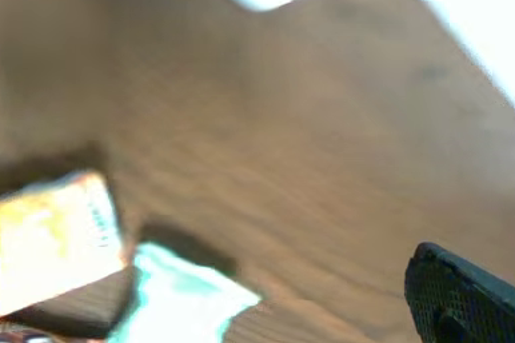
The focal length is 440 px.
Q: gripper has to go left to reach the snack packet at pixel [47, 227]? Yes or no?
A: yes
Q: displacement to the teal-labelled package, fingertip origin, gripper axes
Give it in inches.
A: 0.2 inches left, then 5.4 inches down, then 4.2 inches forward
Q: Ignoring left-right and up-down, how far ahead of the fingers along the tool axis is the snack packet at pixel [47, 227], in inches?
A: around 3.9 inches
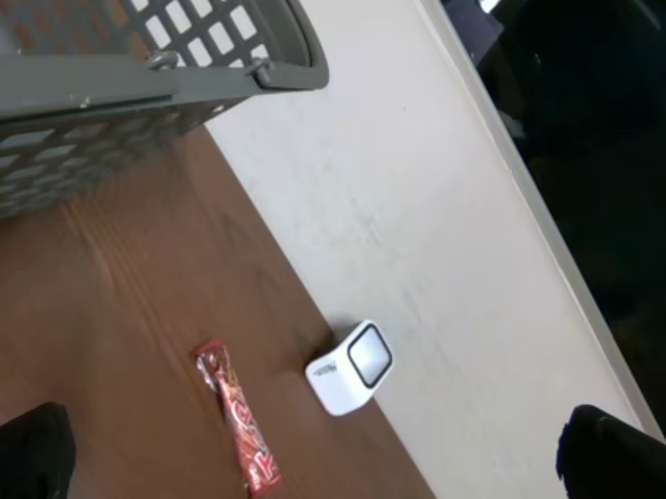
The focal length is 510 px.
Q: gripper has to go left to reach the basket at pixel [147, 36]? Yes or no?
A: yes
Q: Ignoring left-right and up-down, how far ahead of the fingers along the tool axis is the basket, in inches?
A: around 15.8 inches
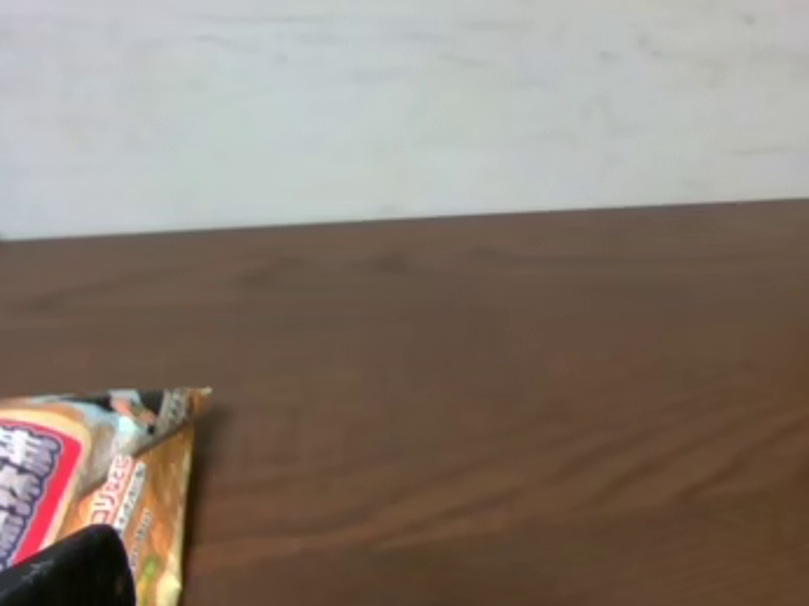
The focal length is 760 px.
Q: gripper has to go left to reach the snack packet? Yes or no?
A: yes
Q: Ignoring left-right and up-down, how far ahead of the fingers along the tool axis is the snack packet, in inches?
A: around 5.2 inches
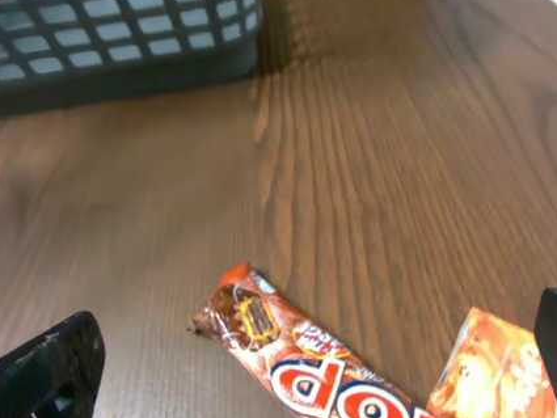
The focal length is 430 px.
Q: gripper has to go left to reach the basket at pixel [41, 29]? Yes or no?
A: yes
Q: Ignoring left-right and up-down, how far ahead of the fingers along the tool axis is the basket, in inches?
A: around 11.5 inches
